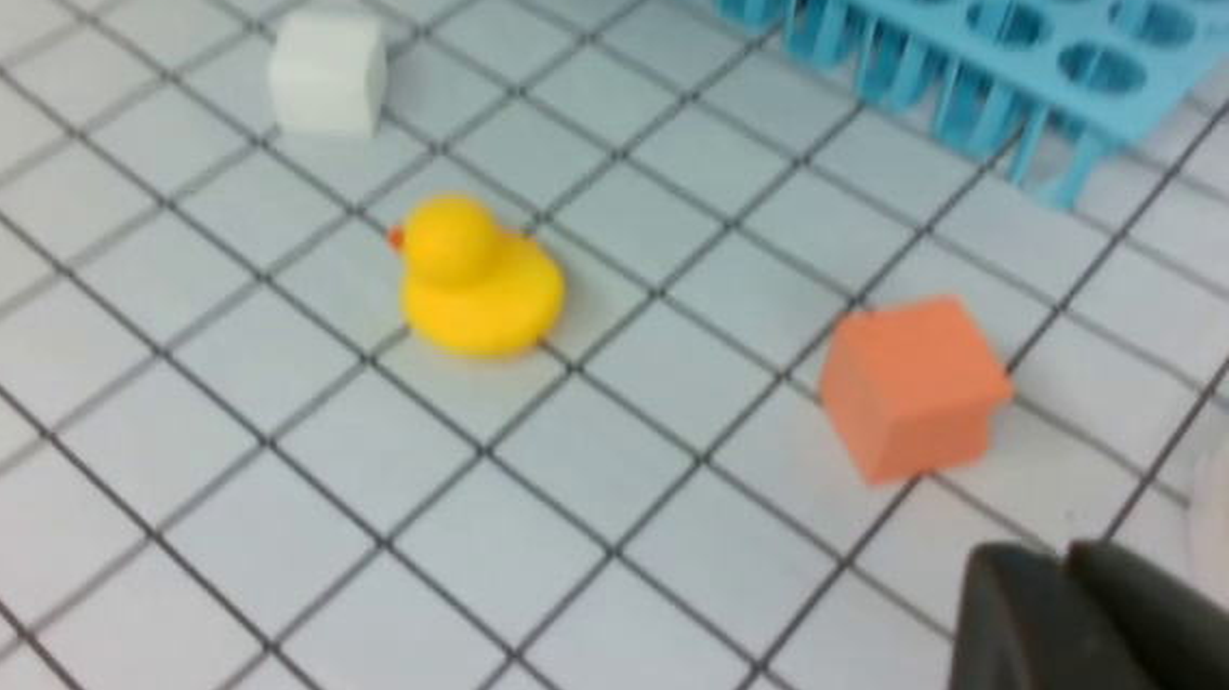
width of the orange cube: 5.1 cm
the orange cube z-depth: 34.8 cm
